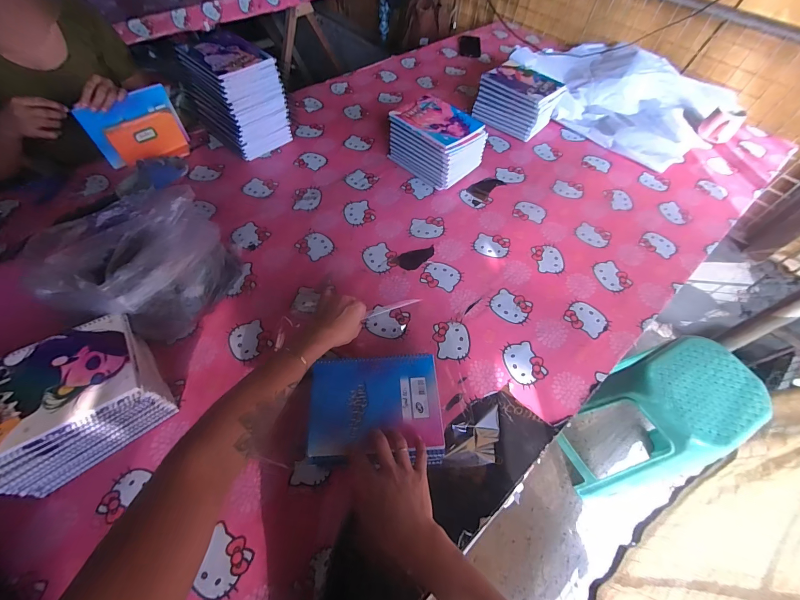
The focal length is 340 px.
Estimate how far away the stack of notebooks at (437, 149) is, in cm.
91.0
